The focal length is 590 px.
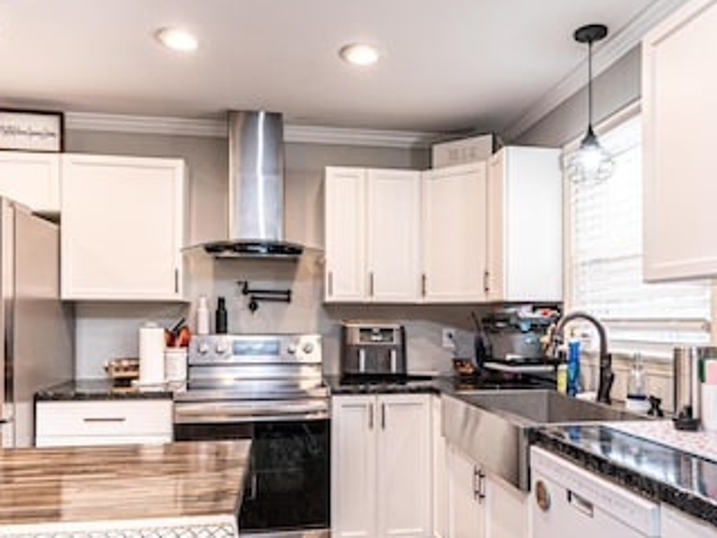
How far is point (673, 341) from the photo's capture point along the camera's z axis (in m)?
2.23

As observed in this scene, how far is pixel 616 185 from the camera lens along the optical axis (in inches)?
101

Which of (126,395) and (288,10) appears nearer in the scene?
(288,10)

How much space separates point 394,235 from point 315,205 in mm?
575

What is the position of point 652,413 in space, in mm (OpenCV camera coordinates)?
(1046, 515, 2020)

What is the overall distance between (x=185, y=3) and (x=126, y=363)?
1873 mm

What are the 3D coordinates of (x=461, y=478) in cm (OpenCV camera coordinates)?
(45, 92, 248)

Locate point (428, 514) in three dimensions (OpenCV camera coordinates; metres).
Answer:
(0.36, 1.26, 2.92)

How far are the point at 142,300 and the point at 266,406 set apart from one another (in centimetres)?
102

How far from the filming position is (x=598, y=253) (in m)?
2.72

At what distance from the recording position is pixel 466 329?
3684mm

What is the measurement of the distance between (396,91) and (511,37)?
729 millimetres

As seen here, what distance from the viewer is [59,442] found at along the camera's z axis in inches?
108

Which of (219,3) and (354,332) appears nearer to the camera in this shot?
(219,3)

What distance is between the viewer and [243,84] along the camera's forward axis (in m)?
3.03

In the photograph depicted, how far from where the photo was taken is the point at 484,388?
2870 millimetres

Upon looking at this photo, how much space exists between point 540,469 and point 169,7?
2.09 m

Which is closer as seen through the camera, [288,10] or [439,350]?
[288,10]

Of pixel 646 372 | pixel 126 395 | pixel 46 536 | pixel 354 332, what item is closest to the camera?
pixel 46 536

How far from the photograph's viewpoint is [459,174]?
3312 mm

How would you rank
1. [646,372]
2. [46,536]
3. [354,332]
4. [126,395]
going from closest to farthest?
1. [46,536]
2. [646,372]
3. [126,395]
4. [354,332]

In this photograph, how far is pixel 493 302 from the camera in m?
3.23

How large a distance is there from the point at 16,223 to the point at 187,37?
3.67ft
